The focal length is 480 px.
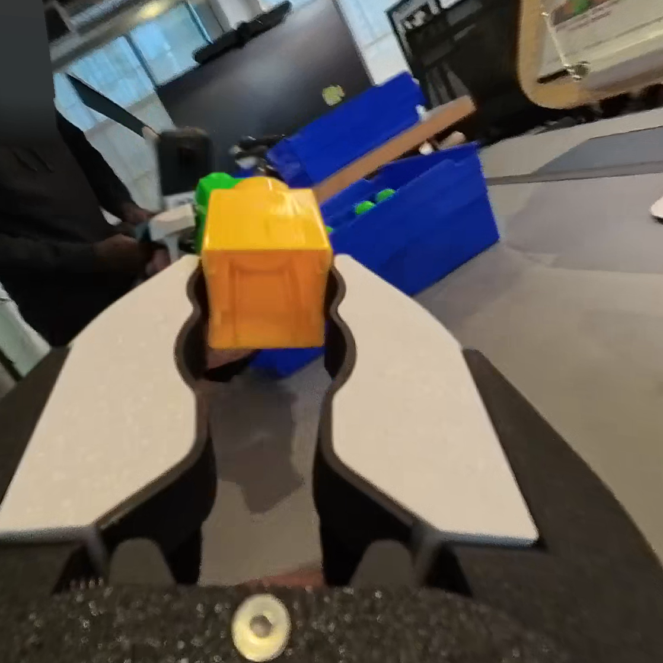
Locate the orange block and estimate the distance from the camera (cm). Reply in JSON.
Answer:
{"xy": [265, 273], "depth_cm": 11.4}

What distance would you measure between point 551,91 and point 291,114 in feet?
13.313

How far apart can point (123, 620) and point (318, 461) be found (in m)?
0.036

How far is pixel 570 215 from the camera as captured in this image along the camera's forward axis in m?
0.487

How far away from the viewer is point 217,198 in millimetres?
124

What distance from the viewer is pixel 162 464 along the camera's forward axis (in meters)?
0.069

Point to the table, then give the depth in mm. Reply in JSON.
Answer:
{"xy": [622, 344], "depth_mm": 299}

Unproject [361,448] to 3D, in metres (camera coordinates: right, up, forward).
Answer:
(0.003, -0.017, 0.076)

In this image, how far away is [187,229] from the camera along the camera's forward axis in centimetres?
25.7

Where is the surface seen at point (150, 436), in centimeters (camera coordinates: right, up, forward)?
(-2.9, -1.6, 7.2)

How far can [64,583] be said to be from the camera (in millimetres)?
56

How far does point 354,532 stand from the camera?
0.076 metres

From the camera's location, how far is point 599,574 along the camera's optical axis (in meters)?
0.065

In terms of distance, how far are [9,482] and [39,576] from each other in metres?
0.016

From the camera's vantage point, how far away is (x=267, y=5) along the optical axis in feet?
14.802
